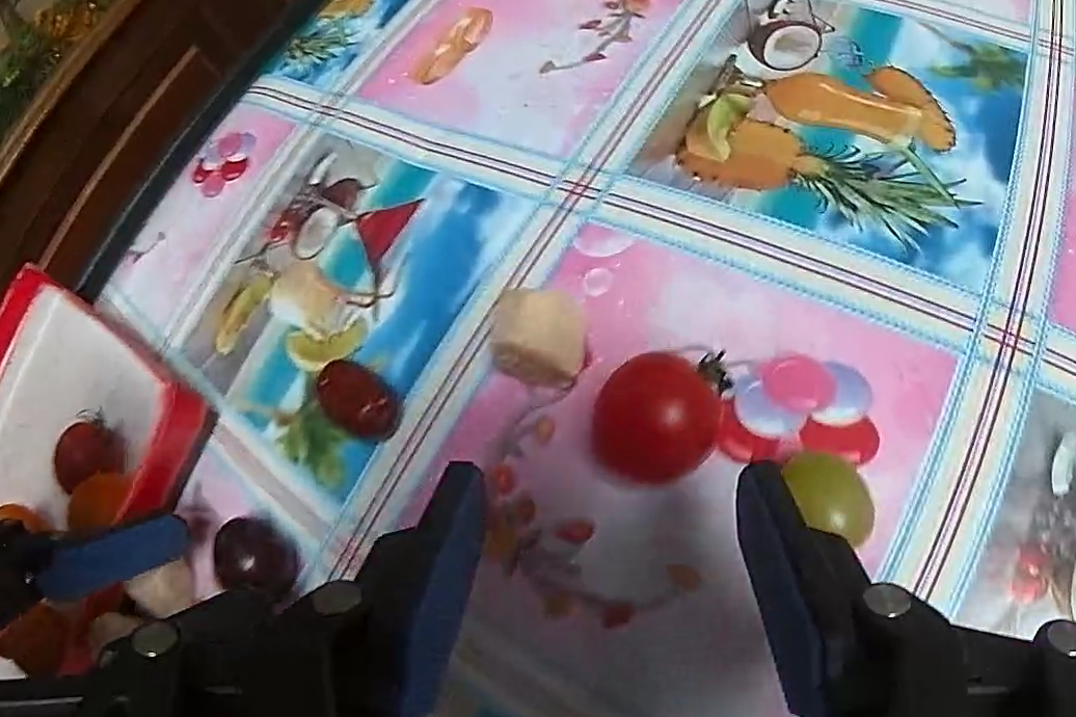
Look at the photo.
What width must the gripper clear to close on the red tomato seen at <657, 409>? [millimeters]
Around 29 millimeters

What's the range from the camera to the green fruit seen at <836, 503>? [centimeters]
Around 12.9 centimeters

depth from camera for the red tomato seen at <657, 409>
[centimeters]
Around 14.4 centimeters

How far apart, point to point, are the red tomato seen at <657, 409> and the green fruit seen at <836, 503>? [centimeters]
Around 4.6 centimeters

